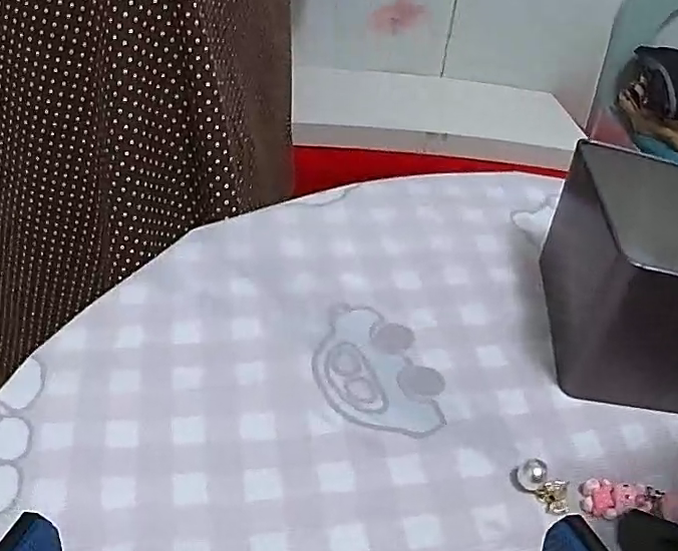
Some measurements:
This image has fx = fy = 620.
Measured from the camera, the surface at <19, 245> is 67.6 centimeters away.
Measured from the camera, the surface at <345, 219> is 30.6 centimeters away.
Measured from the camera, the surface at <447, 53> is 130.4 centimeters away.
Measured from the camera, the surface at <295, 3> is 121.7 centimeters away.
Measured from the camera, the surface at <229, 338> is 24.1 centimeters away.
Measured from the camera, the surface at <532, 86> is 134.6 centimeters away.
